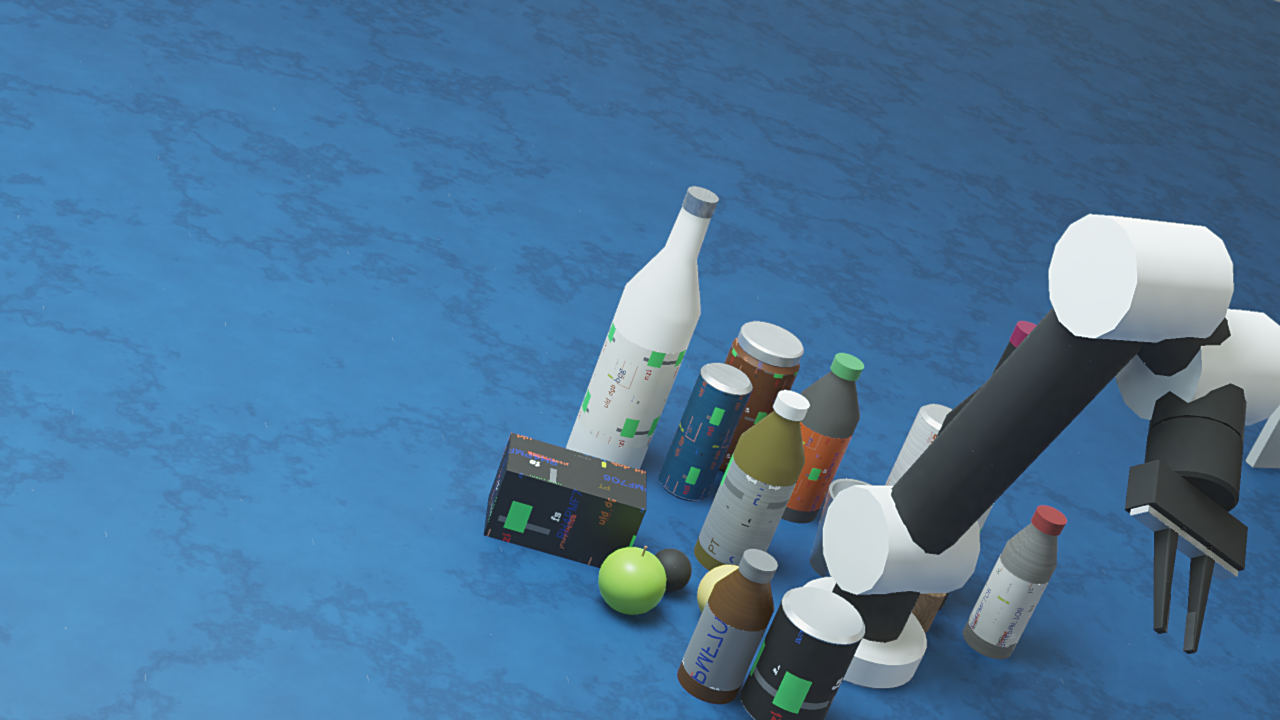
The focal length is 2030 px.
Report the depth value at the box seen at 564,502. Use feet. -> 5.9 feet
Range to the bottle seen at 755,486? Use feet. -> 6.1 feet
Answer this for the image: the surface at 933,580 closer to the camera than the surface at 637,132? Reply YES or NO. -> YES
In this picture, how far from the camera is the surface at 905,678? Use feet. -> 6.0 feet
